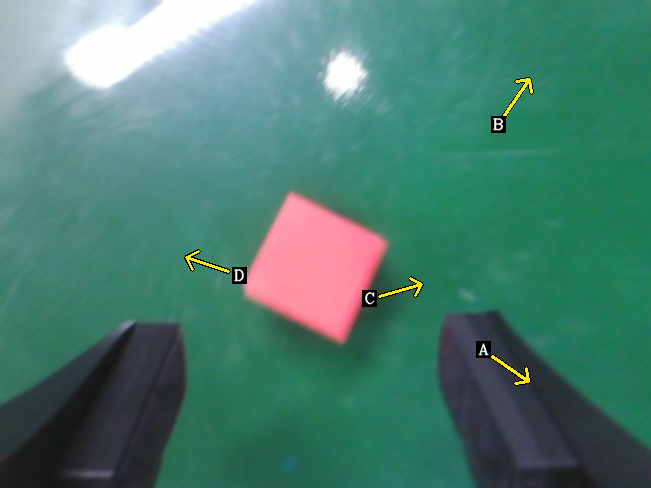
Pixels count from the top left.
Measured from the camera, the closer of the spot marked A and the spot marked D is the spot marked A.
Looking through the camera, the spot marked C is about 0.20 metres away.
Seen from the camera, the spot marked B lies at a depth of 0.21 metres.
